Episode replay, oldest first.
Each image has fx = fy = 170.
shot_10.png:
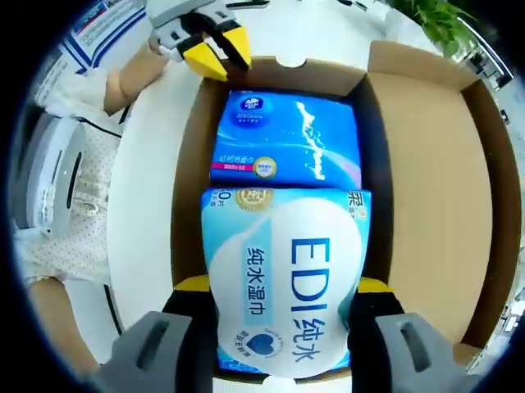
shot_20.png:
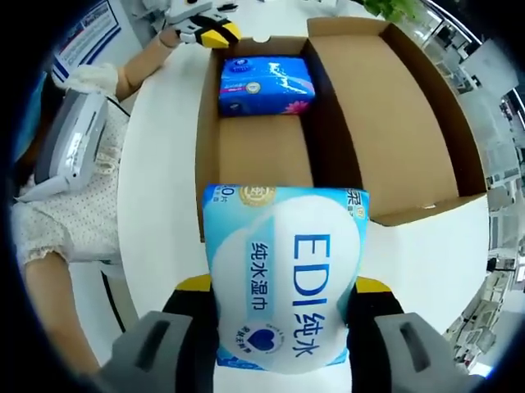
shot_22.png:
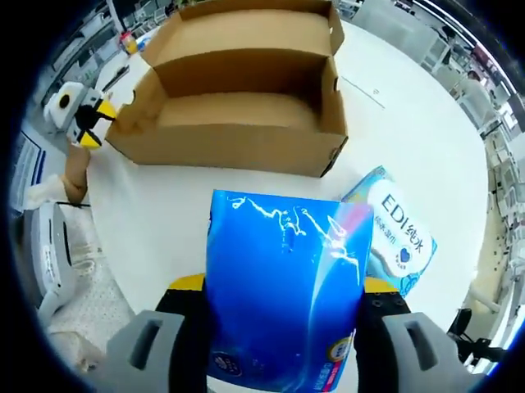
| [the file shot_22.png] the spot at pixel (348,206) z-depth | 81 millimeters |
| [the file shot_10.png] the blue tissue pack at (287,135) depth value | 137 millimeters |
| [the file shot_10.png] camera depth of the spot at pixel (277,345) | 63 millimeters |
